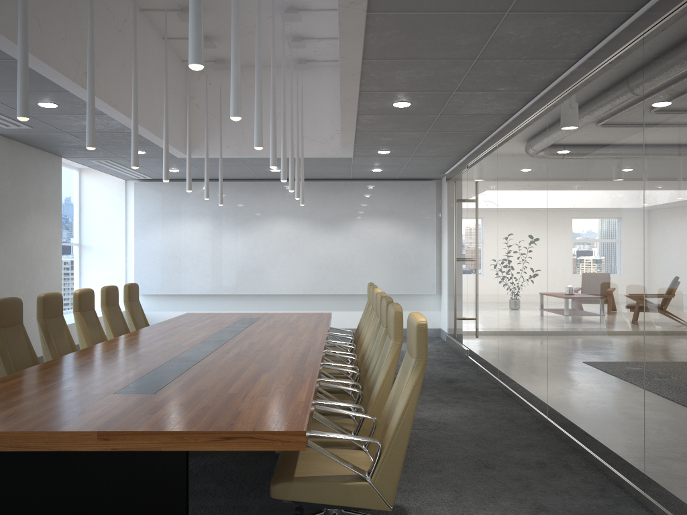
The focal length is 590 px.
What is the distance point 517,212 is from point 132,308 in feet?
17.7

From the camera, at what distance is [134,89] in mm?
5698

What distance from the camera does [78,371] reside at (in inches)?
178

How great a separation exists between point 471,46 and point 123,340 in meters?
4.49

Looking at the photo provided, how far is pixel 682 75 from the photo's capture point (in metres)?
3.74

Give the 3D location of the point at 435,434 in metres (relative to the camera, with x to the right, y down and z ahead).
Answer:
(0.92, 1.76, 5.92)

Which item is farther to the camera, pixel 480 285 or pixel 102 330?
pixel 480 285

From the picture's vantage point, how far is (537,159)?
6.54 m

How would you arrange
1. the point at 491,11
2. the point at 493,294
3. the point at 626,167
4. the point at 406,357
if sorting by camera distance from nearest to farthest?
the point at 406,357 < the point at 491,11 < the point at 626,167 < the point at 493,294

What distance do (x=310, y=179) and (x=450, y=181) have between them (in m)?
3.14

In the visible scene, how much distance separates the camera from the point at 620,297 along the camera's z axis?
4581 millimetres

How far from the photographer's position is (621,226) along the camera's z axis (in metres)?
4.56

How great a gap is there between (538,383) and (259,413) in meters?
4.15

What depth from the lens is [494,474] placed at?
15.8ft

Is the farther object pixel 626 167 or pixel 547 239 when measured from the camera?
pixel 547 239

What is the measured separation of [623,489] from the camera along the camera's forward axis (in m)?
4.50

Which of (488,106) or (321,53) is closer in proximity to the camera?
(488,106)

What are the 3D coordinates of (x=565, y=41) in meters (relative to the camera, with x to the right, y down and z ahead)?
(1.79, -1.74, 4.79)

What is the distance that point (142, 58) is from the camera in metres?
7.82

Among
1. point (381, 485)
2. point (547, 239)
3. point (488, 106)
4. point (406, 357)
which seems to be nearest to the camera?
point (381, 485)

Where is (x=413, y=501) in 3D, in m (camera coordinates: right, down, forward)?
(0.51, 1.76, 4.30)

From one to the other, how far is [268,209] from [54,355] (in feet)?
24.4

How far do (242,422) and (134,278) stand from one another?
10.7 meters
